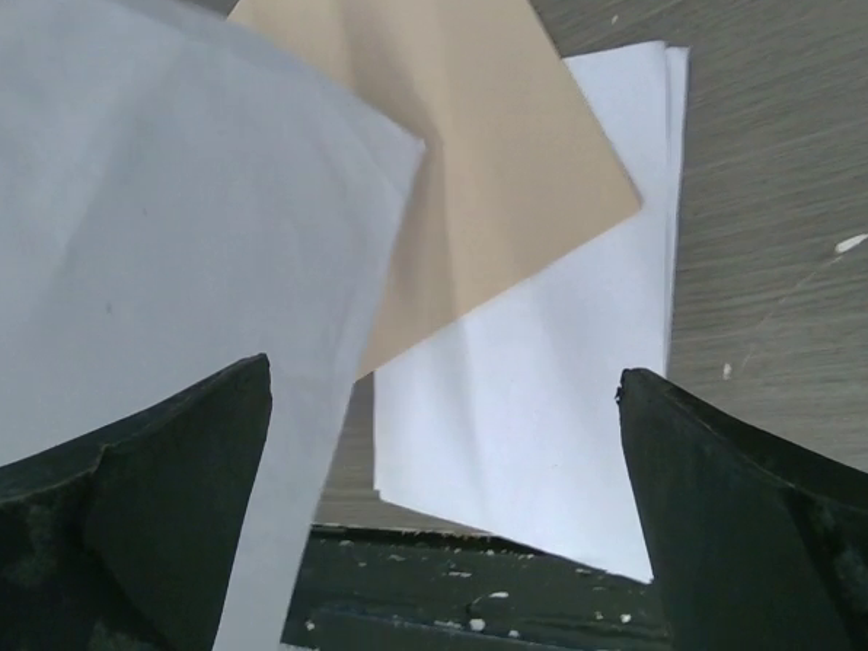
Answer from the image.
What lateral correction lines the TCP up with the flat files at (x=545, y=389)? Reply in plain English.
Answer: Approximately 2.3 inches right.
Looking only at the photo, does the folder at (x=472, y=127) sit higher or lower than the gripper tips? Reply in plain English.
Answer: In the photo, the folder at (x=472, y=127) appears higher than the gripper tips.
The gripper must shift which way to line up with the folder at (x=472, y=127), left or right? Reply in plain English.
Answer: Going by the photo, right.
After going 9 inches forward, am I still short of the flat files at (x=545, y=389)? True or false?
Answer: false
